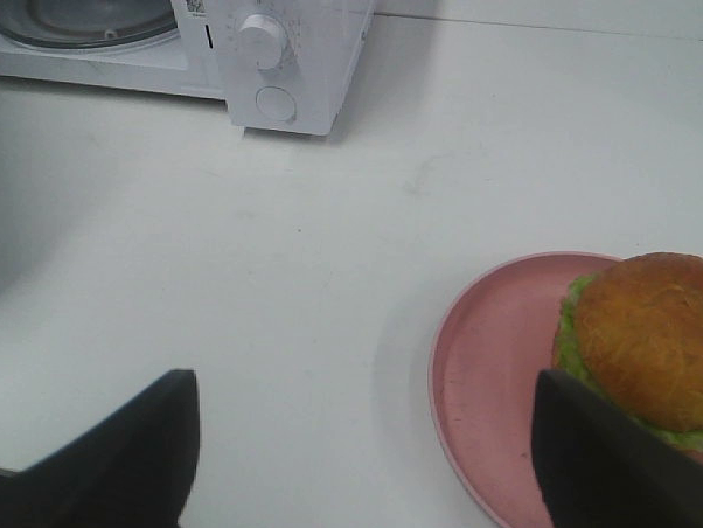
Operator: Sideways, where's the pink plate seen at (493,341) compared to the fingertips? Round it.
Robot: right by 3 in
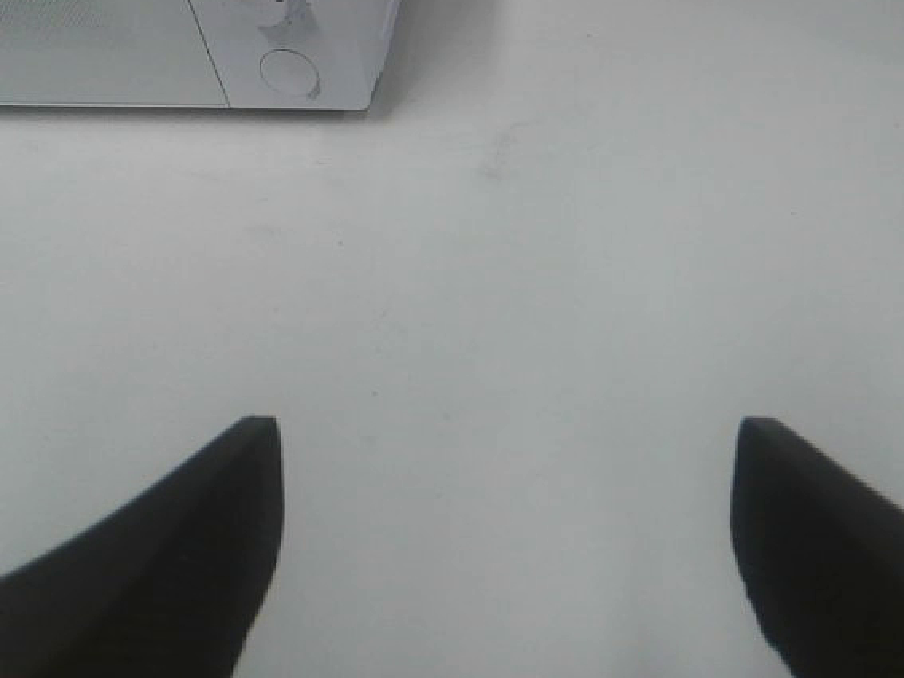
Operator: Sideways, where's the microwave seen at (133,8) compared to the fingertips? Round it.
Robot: left by 8 in
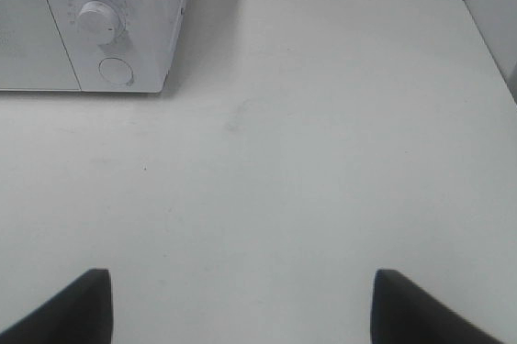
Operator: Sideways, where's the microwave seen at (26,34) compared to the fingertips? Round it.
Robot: left by 8 in
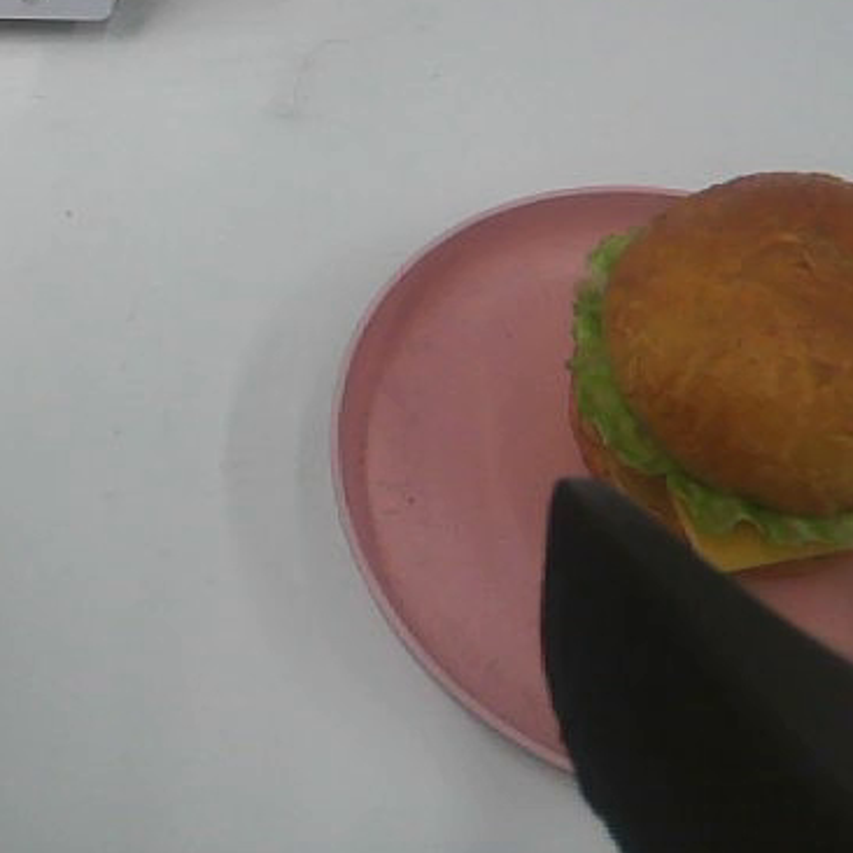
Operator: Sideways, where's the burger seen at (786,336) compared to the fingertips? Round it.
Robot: right by 5 in
